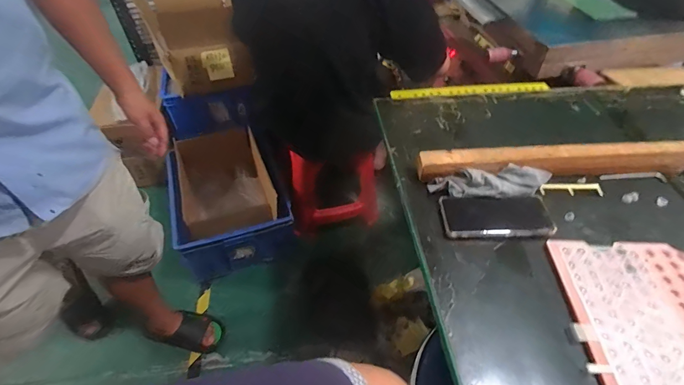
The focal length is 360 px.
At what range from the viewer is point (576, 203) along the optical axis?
0.579 m

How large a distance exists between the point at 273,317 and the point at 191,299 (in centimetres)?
30.2

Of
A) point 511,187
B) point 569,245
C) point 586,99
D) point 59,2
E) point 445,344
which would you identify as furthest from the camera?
point 586,99

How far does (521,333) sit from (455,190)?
22.7cm

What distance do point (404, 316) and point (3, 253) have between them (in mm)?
962

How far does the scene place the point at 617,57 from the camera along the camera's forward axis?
2.943 ft

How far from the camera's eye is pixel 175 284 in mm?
1242

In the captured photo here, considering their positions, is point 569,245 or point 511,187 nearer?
point 569,245

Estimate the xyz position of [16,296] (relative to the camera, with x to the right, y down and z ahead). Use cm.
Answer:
(-62.8, 20.1, 68.6)

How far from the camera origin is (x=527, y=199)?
562mm

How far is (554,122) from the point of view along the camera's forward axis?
2.398 feet

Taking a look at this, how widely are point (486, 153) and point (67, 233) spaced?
812 millimetres

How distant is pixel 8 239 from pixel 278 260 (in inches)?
30.60

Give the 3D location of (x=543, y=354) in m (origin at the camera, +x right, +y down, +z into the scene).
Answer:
(0.243, 0.196, 0.429)

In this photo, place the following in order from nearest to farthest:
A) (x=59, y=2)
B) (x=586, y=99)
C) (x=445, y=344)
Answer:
(x=445, y=344)
(x=59, y=2)
(x=586, y=99)

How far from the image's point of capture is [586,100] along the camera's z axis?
29.85 inches

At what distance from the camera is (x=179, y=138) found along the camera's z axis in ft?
4.829

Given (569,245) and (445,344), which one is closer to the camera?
(445,344)

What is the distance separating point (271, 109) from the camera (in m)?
1.432

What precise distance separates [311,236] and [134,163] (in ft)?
2.798

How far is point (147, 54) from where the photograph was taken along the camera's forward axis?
6.013ft

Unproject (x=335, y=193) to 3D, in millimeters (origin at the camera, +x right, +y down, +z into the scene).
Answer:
(-25, 5, 1385)

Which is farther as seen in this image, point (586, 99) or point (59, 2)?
point (586, 99)
